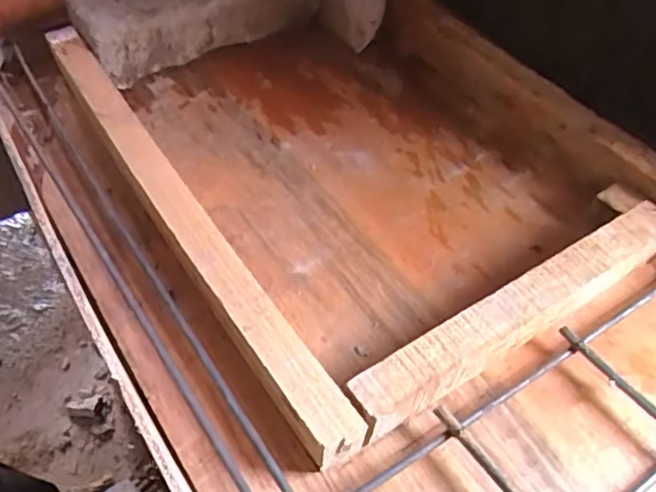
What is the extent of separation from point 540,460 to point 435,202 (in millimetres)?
258

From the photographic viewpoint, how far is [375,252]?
0.564 m

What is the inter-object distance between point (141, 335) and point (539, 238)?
1.224ft

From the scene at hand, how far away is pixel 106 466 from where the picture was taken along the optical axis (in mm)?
1292

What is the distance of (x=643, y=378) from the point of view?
505 millimetres

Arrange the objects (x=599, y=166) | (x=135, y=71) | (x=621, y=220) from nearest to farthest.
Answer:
(x=621, y=220) → (x=599, y=166) → (x=135, y=71)

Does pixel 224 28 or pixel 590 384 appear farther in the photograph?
pixel 224 28

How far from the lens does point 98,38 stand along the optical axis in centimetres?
65.4

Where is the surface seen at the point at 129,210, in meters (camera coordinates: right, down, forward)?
(-0.196, -0.035, 0.586)

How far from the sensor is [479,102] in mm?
708

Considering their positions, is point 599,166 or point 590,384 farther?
point 599,166

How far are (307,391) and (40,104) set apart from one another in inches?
18.46

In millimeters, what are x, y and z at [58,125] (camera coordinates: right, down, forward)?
(-293, -131, 641)

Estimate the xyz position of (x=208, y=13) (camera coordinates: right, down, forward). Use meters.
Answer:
(-0.141, -0.274, 0.702)

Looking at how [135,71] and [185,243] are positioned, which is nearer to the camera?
[185,243]

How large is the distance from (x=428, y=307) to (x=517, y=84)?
0.286 m

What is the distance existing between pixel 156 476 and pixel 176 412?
3.070 feet

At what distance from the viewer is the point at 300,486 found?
430 millimetres

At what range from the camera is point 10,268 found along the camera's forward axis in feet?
5.323

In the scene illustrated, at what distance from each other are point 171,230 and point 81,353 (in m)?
1.133

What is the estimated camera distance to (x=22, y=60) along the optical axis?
0.686 meters

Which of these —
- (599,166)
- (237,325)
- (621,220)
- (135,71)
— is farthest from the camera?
(135,71)

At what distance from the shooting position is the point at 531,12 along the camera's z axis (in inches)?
29.97
